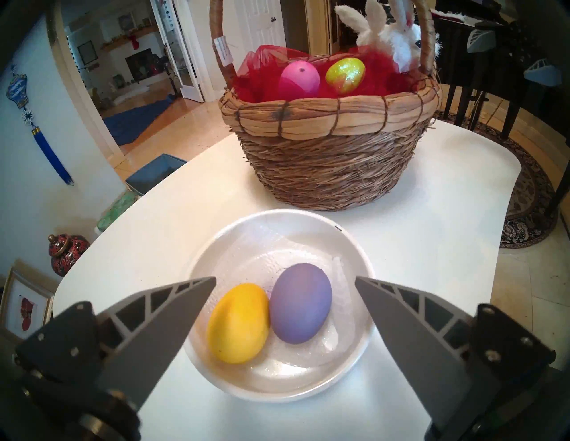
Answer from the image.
Operator: What would you say the width of the purple egg located at [301, 308] is?
[A] 3.9 cm
[B] 2.3 cm
Robot: A
Operator: When you look at this photo, can you tell me which of the two, the yellow egg located at [237, 323] or the pink egg located at [297, 79], is positioned farther away from the camera that took it?
[A] the yellow egg
[B] the pink egg
Robot: B
Operator: which of the purple egg located at [301, 308] and the low white bowl located at [278, 213] does the camera see from farther away
[A] the low white bowl
[B] the purple egg
Robot: A
